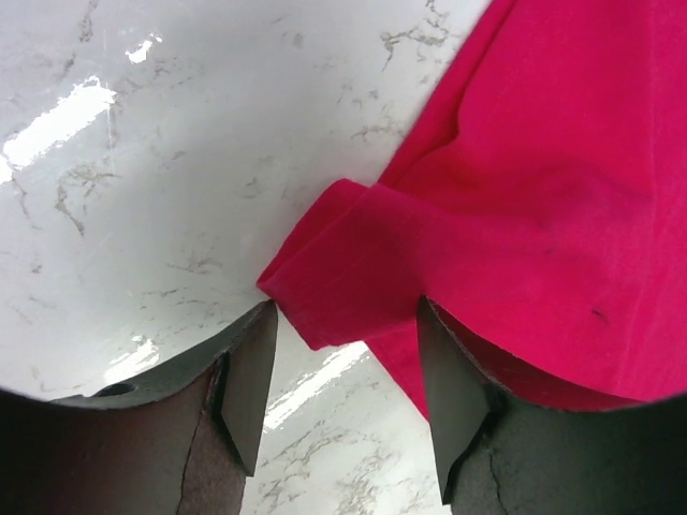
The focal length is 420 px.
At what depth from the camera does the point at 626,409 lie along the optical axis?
0.130 ft

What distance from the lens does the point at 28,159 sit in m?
0.11

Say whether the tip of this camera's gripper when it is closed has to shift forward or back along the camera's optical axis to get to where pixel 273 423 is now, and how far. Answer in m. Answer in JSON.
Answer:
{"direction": "forward", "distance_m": 0.022}

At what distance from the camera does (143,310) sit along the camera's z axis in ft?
0.45

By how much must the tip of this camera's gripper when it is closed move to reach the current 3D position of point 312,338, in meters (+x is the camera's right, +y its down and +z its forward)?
(-0.012, 0.010, 0.003)

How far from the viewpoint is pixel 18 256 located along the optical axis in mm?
119

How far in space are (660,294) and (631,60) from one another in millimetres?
133

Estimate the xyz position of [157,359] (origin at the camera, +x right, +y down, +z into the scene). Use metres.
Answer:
(-0.066, 0.035, 0.144)

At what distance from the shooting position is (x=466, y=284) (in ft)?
0.52

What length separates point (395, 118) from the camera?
0.474 ft

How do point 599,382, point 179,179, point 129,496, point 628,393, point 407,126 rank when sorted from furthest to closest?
point 628,393, point 599,382, point 407,126, point 179,179, point 129,496

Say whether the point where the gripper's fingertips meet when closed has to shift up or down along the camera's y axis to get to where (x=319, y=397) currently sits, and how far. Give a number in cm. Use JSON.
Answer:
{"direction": "down", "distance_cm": 3.9}

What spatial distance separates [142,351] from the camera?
14.1cm

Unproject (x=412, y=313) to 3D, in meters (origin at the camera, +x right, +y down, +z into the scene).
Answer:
(0.023, 0.020, 0.156)

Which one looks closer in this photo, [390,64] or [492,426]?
[492,426]

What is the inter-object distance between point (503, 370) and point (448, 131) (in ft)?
0.31

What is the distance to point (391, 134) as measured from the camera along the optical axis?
0.479ft

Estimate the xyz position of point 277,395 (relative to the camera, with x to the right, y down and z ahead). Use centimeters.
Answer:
(-2.9, 5.4, 16.7)

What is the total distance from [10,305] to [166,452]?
96 millimetres

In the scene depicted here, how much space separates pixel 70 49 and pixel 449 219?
4.65 inches

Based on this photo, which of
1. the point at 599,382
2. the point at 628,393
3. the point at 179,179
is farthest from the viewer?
the point at 628,393

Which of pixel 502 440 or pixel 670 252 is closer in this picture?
pixel 502 440

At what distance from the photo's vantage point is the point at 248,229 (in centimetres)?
14.0

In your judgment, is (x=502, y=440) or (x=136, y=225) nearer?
(x=502, y=440)

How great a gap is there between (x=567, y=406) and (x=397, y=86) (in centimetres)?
11.3

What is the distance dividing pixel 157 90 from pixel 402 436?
6.91 inches

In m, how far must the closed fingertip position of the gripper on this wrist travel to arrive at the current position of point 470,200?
0.06
